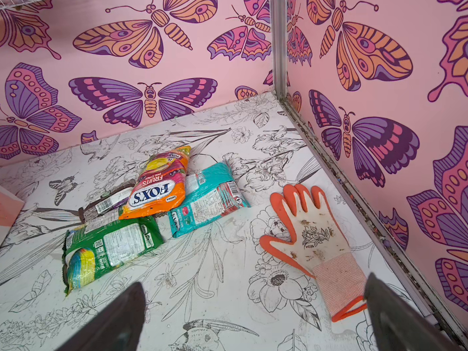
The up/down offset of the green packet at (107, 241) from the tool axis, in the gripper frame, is 8.0 inches down.
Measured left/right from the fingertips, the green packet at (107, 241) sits 10.2 inches left.
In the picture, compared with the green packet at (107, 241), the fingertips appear lower.
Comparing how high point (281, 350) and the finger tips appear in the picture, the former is lower.
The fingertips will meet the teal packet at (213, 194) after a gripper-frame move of 3.0 inches left, 6.1 inches down and 12.1 inches forward.
